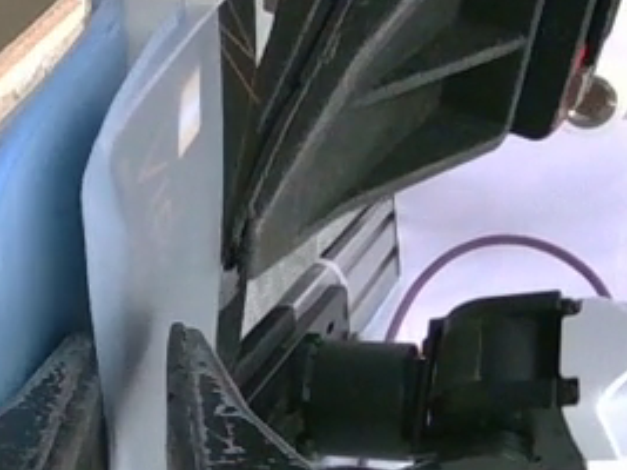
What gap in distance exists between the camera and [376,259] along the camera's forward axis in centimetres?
76.5

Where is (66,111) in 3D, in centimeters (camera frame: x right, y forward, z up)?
(-2.9, 11.7, 1.5)

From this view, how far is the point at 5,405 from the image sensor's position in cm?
10.5

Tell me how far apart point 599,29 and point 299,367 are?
338 mm

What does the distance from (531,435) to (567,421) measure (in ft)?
0.062

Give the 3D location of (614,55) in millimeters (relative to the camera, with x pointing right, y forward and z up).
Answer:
(157, 560, 95)

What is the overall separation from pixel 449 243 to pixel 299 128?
65.6cm

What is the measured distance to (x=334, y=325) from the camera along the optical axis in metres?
0.624

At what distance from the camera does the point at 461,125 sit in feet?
0.735

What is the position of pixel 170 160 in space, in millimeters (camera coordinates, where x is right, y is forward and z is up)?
(-20, 140, 10)

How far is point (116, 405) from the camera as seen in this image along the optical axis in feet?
0.413

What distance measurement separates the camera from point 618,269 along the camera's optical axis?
2.585 ft

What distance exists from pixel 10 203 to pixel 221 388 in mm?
31

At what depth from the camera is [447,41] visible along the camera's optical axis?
0.686 feet

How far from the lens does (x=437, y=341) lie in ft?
1.777

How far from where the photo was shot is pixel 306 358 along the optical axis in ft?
1.769

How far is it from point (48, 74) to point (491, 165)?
0.701 m
